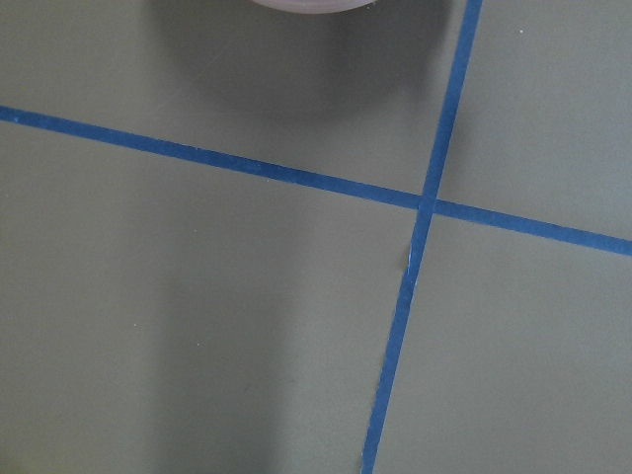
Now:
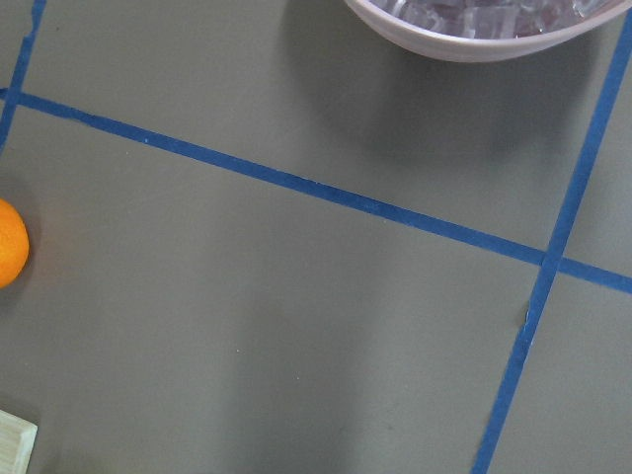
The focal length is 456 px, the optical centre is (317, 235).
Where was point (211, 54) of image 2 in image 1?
[75, 25]
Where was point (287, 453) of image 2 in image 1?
[196, 418]
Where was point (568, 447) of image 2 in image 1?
[457, 377]
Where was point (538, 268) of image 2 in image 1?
[416, 212]
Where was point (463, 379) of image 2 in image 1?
[357, 325]
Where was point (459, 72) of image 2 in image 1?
[325, 28]
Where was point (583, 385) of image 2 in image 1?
[465, 317]
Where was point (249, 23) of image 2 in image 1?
out of view
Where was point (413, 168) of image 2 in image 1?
[290, 126]
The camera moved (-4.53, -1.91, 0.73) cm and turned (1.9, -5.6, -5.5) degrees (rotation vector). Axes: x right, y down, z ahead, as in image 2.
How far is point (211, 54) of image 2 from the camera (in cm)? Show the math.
Match in image 1: (75, 25)
Lens distortion: small
Without the rotation = (75, 25) rotated by (-1.9, 5.6, 5.5) degrees = (151, 33)
Shift in x = 151 - 211 = -60 px
Pixels from centre = 151 - 317 = -166 px
Depth = (focal length · move right - pixels from centre · move ahead) / shift = (456 · (-4.53) - (-166) · 0.73) / (-60) = (-2065.68 - (-121.18)) / (-60) = -1944.5 / (-60) = 32.4 cm
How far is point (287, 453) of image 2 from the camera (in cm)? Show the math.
Match in image 1: (196, 418)
Lens distortion: small
Without the rotation = (196, 418) rotated by (-1.9, 5.6, 5.5) degrees = (224, 421)
Shift in x = 224 - 287 = -63 px
Pixels from centre = 224 - 317 = -93 px
Depth = (focal length · move right - pixels from centre · move ahead) / shift = (456 · (-4.53) - (-93) · 0.73) / (-63) = (-2065.68 - (-67.89)) / (-63) = -1997.79 / (-63) = 31.7 cm
